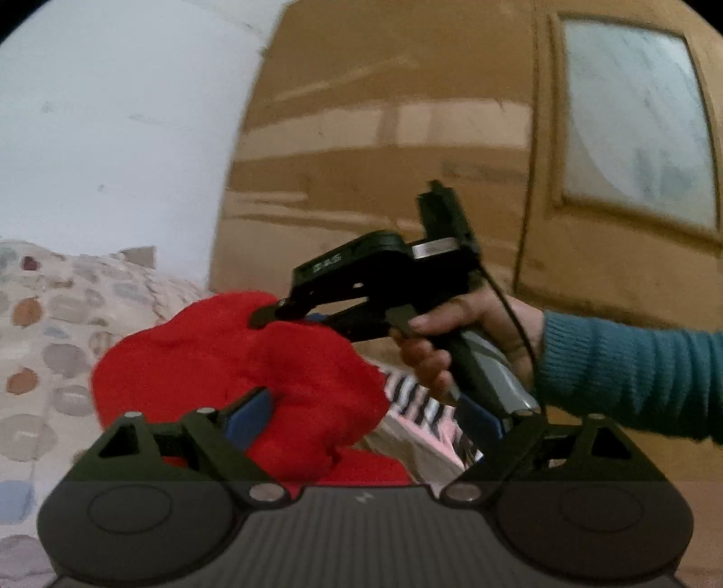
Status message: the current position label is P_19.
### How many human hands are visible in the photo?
One human hand is visible.

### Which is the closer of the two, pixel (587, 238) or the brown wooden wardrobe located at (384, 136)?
pixel (587, 238)

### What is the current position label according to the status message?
The current position label is P_19.

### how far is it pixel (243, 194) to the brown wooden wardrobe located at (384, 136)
around 74.3 centimeters

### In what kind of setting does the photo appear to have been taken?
An indoor room

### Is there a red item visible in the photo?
Yes, a bright red item is visible.

